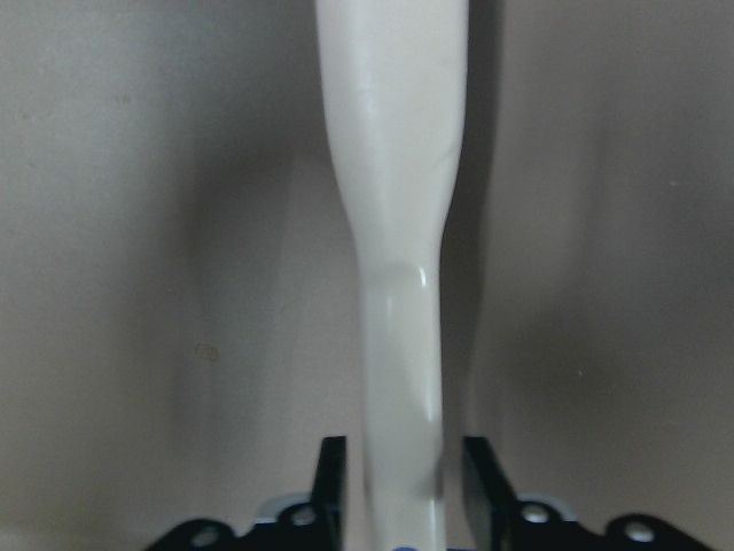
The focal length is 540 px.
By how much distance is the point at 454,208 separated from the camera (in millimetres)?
180

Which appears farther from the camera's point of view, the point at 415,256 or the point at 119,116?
the point at 119,116

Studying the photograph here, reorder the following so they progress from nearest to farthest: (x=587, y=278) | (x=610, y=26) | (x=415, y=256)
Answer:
(x=415, y=256)
(x=610, y=26)
(x=587, y=278)

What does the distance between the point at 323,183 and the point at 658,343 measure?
133 mm

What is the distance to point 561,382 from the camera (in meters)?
0.199

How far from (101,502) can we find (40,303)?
0.284 ft

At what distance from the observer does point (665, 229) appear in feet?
0.598

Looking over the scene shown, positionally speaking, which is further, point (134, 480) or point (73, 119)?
point (134, 480)

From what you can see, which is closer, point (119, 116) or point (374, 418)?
point (374, 418)

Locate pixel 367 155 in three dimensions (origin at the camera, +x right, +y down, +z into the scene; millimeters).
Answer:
(-2, -31, 141)

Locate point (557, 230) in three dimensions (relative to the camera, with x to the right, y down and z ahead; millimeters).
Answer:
(62, -15, 184)

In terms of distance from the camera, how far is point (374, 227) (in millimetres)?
144

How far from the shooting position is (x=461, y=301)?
189 mm

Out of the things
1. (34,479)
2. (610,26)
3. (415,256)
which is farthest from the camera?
(34,479)

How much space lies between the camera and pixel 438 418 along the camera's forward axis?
0.490 feet

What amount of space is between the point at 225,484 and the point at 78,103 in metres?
0.149

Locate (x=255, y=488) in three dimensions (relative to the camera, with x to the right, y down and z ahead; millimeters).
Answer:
(-48, 85, 214)

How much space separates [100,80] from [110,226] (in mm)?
47

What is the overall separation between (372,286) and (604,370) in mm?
105

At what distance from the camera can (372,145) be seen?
141 millimetres

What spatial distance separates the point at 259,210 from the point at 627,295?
13.2cm

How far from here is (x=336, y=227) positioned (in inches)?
7.19

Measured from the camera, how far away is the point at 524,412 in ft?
0.665
